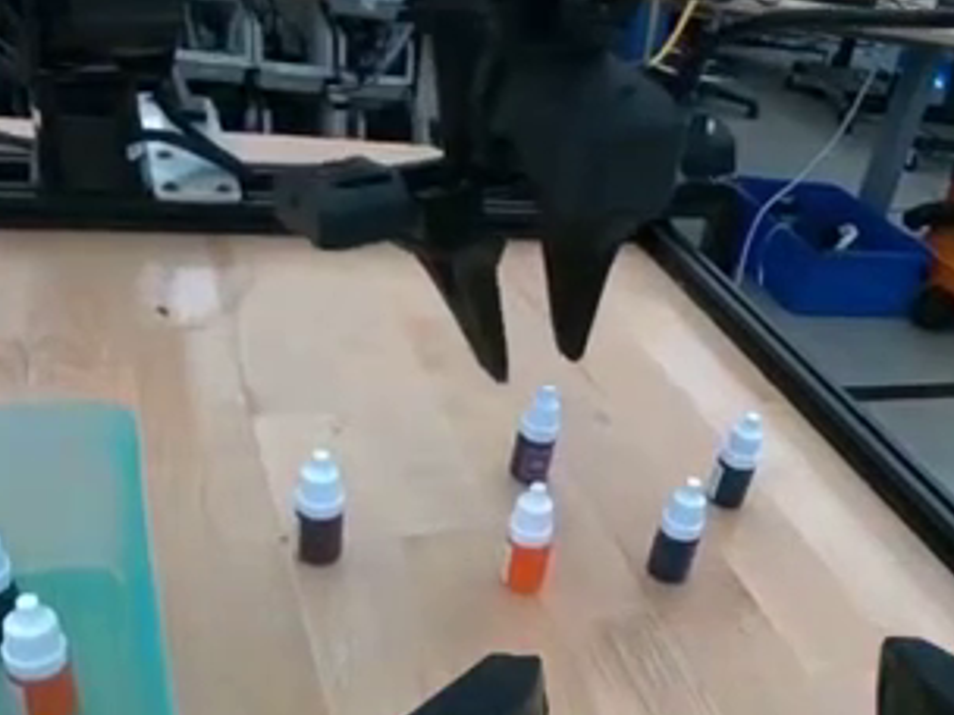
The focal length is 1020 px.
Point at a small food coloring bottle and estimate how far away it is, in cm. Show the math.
Position in the image: (531, 528)
Endpoints: (522, 594), (538, 485)
Apparent span = sqrt((538 - 522)^2 + (594 - 485)^2) = 110 px
True span ≈ 4.6 cm
Distance from the camera = focal length * true span / apparent span = 1020 * 4.6 / 110 = 42.7 cm
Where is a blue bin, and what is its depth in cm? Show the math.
Position in the image: (839, 283)
Endpoints: (770, 215), (904, 312)
Apparent span = sqrt((904 - 770)^2 + (312 - 215)^2) = 165 px
True span ≈ 47.1 cm
Distance from the camera = focal length * true span / apparent span = 1020 * 47.1 / 165 = 291.2 cm
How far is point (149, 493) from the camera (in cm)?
42.3
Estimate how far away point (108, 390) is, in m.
0.474
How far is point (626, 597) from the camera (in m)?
0.430
